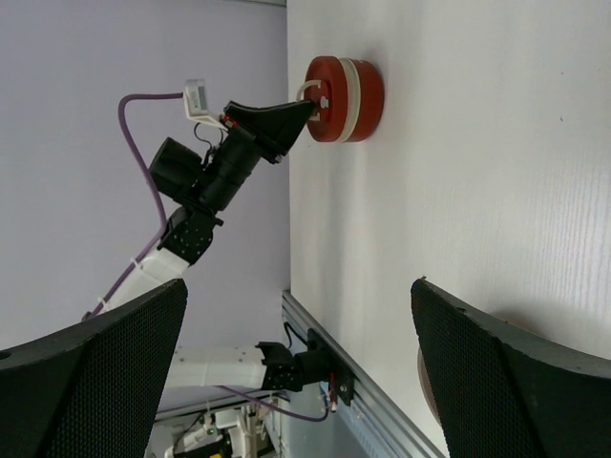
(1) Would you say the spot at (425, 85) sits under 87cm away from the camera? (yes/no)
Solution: Yes.
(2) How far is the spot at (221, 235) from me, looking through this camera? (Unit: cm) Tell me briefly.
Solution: The camera is separated from the spot at (221, 235) by 93.2cm.
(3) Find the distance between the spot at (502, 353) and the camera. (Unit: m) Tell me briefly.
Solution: Measured from the camera, the spot at (502, 353) is 0.081m away.
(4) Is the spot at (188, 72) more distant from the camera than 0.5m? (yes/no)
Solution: Yes.
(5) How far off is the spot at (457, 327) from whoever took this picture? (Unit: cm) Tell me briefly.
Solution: The camera sees the spot at (457, 327) at a depth of 10.4cm.
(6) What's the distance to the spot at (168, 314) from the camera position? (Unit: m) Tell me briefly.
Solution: The camera sees the spot at (168, 314) at a depth of 0.128m.
